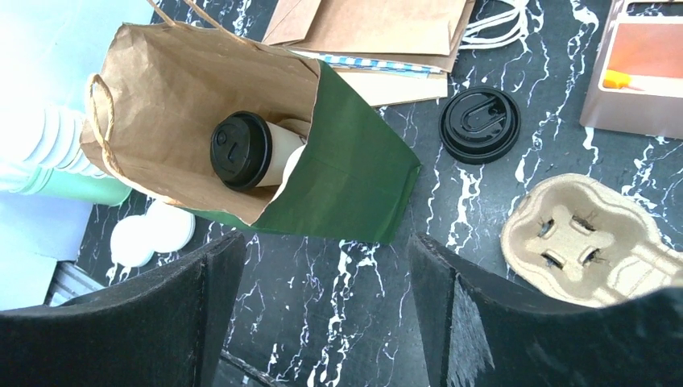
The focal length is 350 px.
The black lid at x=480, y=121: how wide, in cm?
Around 8.6cm.
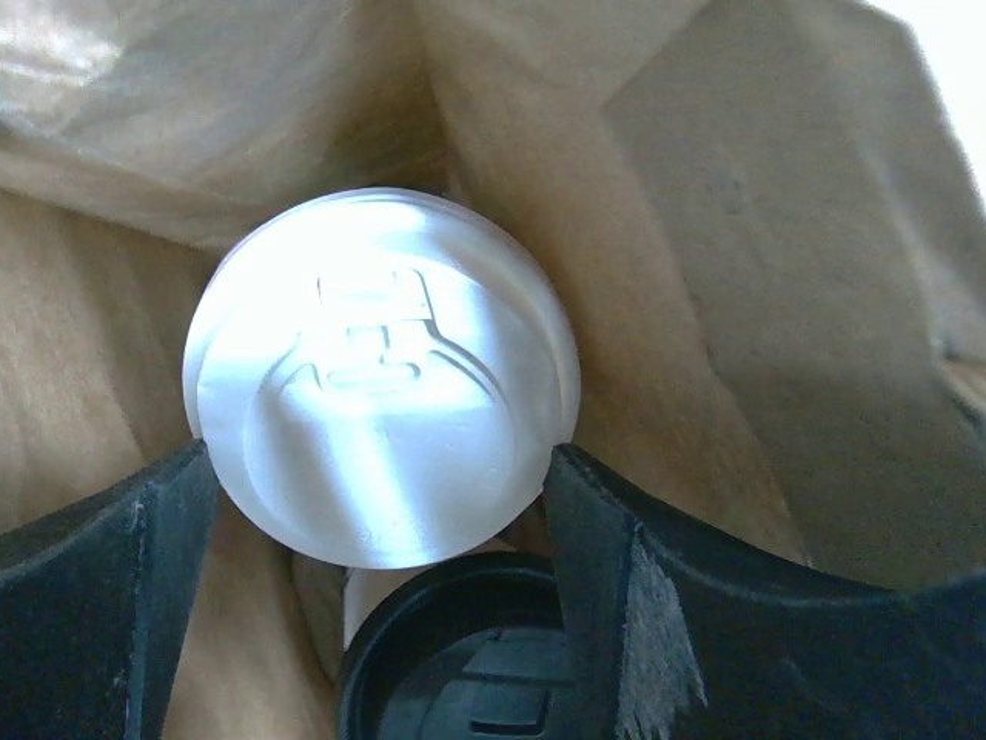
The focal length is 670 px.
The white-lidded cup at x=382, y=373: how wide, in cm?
Around 8.0cm.
